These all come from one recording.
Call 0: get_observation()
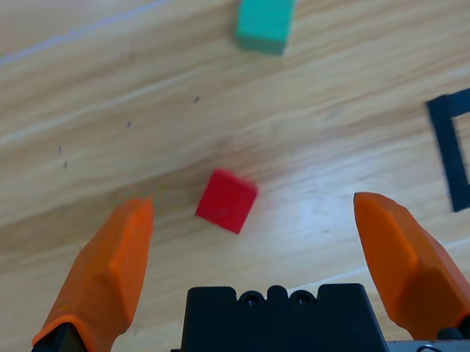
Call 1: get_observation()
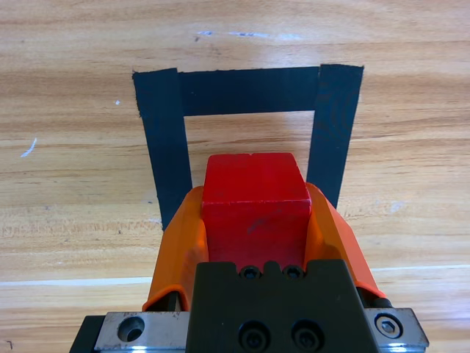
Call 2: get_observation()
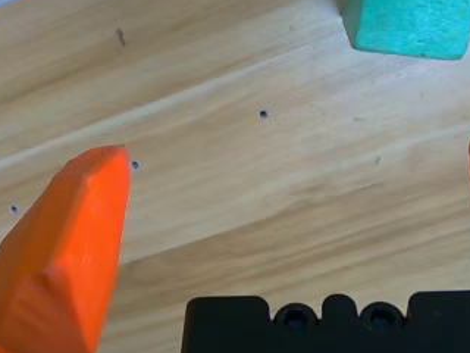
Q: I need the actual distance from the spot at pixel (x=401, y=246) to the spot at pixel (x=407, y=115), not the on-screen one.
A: 7.5 centimetres
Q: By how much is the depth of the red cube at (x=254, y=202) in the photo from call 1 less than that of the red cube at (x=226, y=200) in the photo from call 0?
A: 16.7 centimetres
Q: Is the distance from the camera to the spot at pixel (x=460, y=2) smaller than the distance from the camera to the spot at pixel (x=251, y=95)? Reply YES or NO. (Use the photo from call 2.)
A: YES
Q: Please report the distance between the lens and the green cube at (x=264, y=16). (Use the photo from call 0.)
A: 25.7 centimetres
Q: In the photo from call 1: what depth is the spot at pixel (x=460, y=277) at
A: 20.1 centimetres
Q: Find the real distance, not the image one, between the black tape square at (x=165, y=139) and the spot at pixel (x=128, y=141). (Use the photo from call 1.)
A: 1.8 centimetres
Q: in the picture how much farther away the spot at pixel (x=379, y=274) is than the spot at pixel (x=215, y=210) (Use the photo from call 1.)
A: 9.2 centimetres
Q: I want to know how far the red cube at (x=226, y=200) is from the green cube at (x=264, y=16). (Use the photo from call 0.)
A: 14.3 centimetres
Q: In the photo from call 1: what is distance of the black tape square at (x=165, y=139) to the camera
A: 14.3 centimetres
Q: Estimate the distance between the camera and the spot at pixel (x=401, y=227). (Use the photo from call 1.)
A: 17.6 centimetres
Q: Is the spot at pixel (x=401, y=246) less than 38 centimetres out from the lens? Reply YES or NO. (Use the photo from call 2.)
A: YES
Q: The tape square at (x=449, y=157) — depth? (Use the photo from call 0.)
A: 30.0 centimetres
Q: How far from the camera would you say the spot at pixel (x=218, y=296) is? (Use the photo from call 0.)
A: 7.7 centimetres
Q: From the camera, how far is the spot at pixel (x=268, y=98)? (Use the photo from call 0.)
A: 30.3 centimetres
